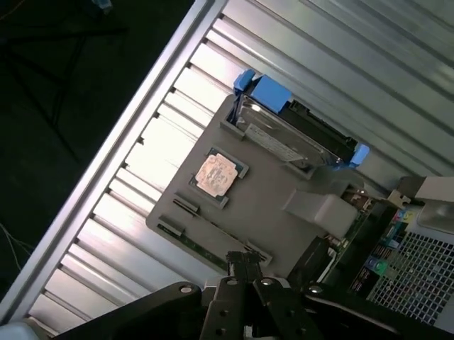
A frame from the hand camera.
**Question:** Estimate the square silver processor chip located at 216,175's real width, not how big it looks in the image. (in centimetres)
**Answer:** ~4.3 cm.

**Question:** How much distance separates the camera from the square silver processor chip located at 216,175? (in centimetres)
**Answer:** ~34.9 cm.

